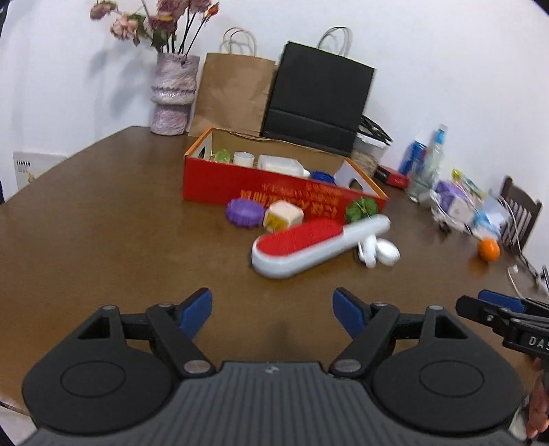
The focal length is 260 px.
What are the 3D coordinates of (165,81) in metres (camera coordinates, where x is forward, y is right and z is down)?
(0.551, -0.286, -0.390)

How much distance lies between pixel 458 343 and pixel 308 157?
1.816 feet

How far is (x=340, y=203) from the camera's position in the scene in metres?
0.390

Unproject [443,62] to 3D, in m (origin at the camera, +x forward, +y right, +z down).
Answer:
(0.594, 0.584, -0.572)

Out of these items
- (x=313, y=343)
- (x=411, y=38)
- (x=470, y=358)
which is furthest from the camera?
(x=411, y=38)

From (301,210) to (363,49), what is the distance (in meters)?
0.624

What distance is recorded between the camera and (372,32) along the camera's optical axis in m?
0.570

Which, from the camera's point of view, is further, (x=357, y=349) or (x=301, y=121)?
(x=301, y=121)

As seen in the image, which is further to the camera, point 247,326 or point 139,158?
point 139,158

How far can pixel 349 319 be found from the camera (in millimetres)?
116

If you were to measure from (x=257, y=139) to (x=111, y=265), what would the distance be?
0.417m

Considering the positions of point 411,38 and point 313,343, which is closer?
point 313,343

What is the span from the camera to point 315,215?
1.316 feet

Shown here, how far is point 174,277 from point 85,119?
86.3cm

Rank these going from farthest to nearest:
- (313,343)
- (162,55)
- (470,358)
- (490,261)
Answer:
1. (162,55)
2. (490,261)
3. (313,343)
4. (470,358)

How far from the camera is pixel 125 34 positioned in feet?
1.313

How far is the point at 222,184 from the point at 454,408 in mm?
361

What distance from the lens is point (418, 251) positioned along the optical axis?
1.370 ft

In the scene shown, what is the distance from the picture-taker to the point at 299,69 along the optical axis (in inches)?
22.36

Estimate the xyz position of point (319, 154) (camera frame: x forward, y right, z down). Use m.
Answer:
(0.571, 0.106, -0.173)

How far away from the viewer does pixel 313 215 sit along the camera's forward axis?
1.316ft

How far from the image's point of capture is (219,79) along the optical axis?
621 mm

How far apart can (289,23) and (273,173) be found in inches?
22.22
